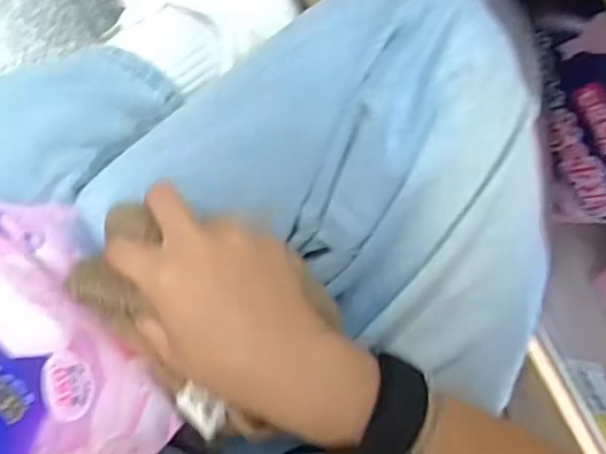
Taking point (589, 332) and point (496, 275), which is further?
point (589, 332)

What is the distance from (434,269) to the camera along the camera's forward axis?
1.271ft

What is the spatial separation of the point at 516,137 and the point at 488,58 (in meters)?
0.05

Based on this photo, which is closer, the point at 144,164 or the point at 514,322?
the point at 144,164

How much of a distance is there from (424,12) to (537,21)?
89 millimetres

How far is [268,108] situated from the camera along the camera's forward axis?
36.4cm

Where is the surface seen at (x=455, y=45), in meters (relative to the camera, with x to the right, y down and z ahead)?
(0.072, -0.089, 0.334)

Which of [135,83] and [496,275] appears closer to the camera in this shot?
[496,275]

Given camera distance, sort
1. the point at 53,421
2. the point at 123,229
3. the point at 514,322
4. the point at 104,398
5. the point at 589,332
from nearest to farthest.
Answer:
the point at 53,421, the point at 104,398, the point at 123,229, the point at 514,322, the point at 589,332

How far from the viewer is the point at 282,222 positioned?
381 mm

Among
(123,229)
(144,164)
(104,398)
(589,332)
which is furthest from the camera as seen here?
(589,332)

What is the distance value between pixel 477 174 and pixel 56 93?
0.26m

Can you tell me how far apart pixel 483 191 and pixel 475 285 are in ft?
0.21

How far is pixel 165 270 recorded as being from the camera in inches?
12.34

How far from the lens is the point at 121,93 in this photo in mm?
445

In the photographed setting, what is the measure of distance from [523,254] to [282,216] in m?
0.14

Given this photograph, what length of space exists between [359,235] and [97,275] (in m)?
0.14

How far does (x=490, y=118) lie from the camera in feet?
1.14

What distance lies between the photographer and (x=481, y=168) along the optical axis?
36.0 centimetres

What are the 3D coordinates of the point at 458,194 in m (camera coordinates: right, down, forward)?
(0.079, -0.018, 0.367)

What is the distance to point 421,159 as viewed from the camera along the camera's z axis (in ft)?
1.15

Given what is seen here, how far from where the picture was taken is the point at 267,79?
1.196ft

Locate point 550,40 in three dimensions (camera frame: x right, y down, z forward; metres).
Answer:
(0.135, -0.105, 0.391)
